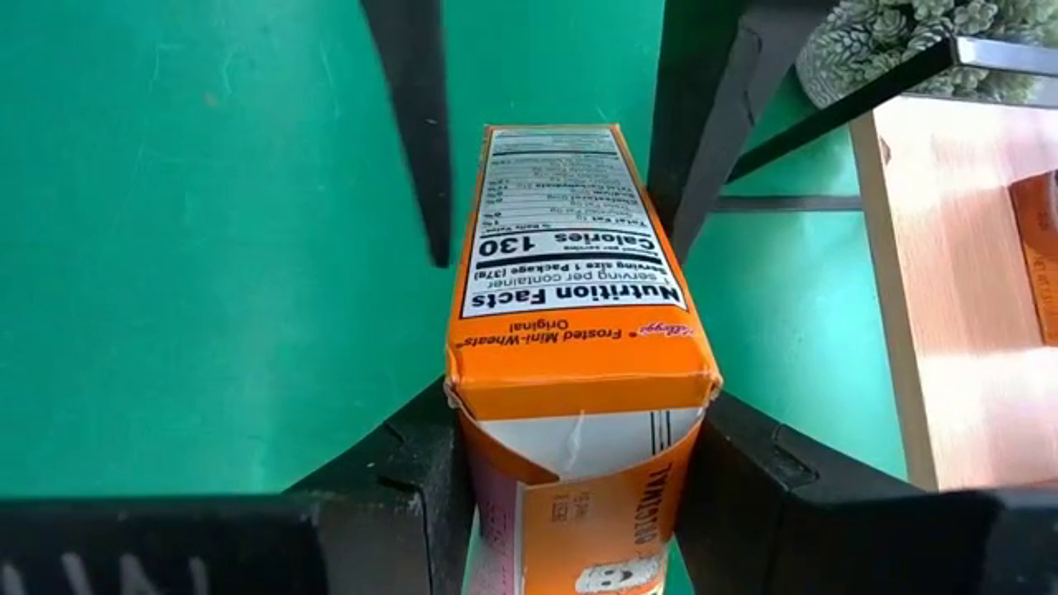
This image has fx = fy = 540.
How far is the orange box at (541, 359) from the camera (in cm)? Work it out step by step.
True span ≈ 3.5 cm
Edge pixels: (447, 359), (714, 359)
Apparent span = 714 − 447 = 267 px
Depth = focal length × true span / apparent span = 540 × 3.5 / 267 = 7.1 cm
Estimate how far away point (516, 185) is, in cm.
10.8
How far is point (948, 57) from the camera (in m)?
0.182
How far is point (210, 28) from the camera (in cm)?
28.2
